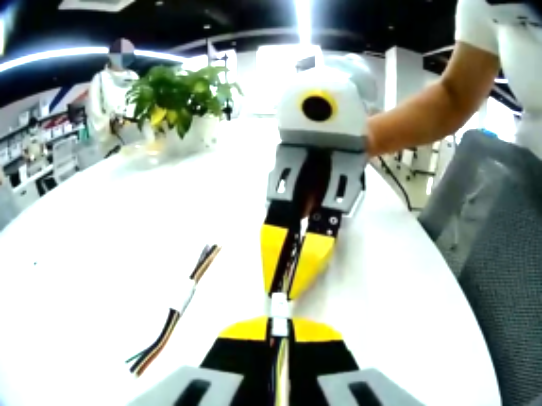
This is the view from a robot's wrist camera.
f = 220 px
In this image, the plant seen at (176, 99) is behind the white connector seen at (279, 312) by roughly 40.8 centimetres.
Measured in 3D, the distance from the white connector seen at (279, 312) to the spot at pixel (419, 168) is 381.1 centimetres.
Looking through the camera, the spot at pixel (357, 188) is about 15.9 centimetres away.
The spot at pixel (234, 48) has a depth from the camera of 440.1 centimetres.
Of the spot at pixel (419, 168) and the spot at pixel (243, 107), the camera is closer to the spot at pixel (419, 168).
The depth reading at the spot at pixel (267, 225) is 15.7 centimetres.
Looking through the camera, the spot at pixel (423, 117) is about 22.7 centimetres away.
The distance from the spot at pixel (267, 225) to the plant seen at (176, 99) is 56.0 centimetres.
